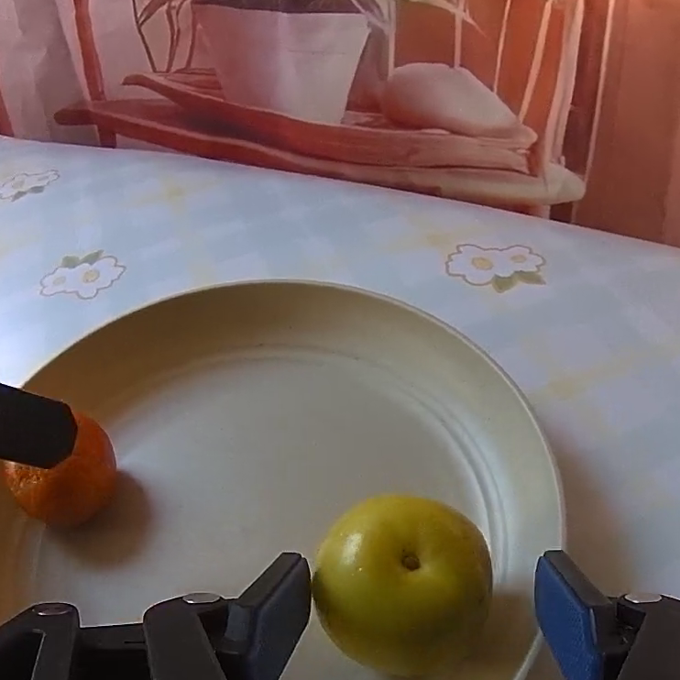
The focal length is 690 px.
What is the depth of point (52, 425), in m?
0.16
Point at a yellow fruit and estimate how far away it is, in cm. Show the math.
Location: (400, 582)
Edges: (387, 672), (417, 497)
Span in the image = sqrt((417 - 387)**2 + (672 - 497)**2) = 178 px
Physical span ~ 4.3 cm
Distance = focal length * physical span / span in the image = 690 * 4.3 / 178 = 16.7 cm
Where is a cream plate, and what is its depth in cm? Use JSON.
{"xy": [253, 408], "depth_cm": 24.0}
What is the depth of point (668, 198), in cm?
42.0
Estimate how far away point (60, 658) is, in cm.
7.2
